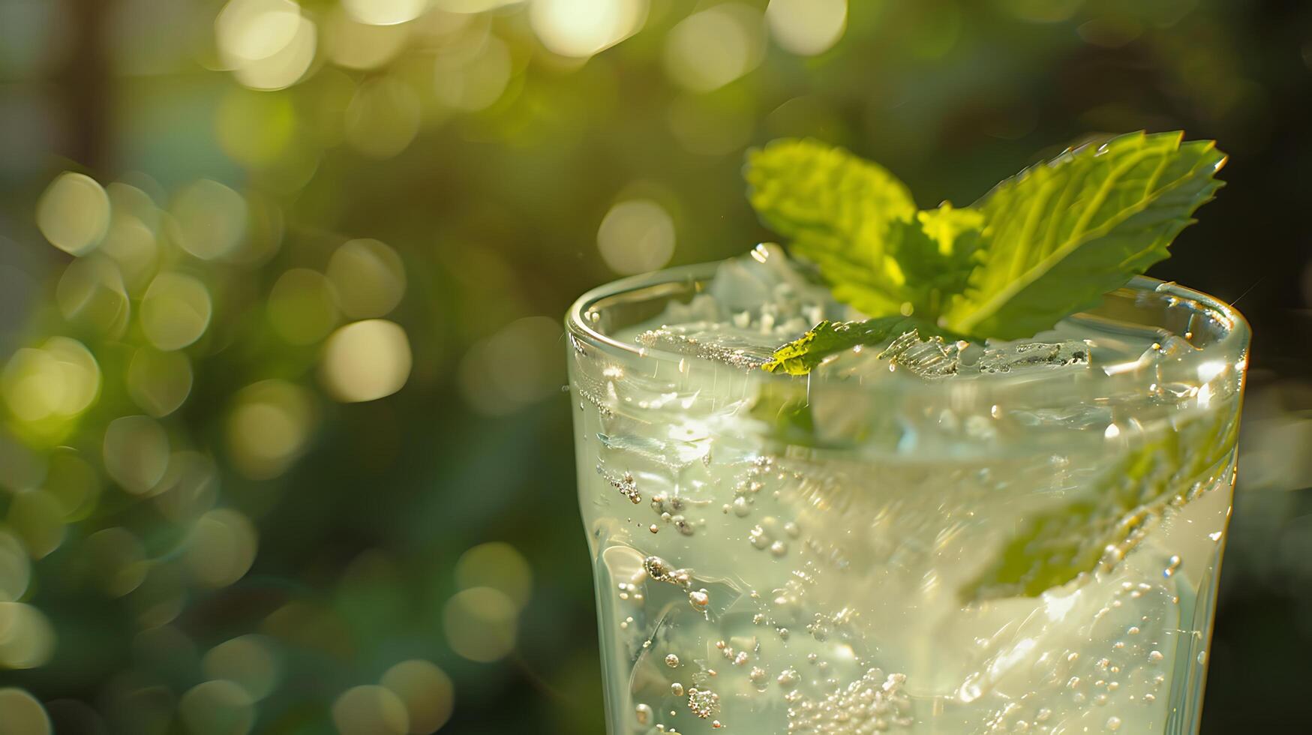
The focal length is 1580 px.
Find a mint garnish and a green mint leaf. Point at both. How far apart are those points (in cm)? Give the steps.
Mint garnish: at (977, 243), depth ≈ 19.3 cm
Green mint leaf: at (1082, 230), depth ≈ 18.1 cm
Offset in the image plane ≈ 0.9 cm
Depth offset = 19.3 − 18.1 = 1.2 cm
Distance = √(offset in the image plane² + depth offset²) = √(0.9² + 1.2²) = 1.5 cm
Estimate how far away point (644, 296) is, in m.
0.201
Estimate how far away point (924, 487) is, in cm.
15.9
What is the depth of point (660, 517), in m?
0.175
